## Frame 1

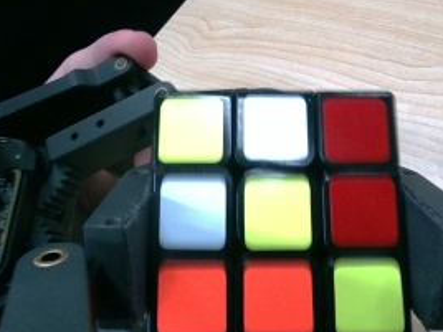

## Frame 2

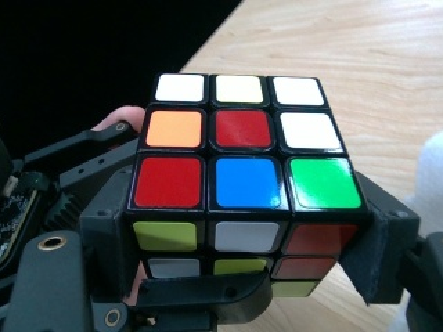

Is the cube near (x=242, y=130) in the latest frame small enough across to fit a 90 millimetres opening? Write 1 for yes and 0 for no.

1

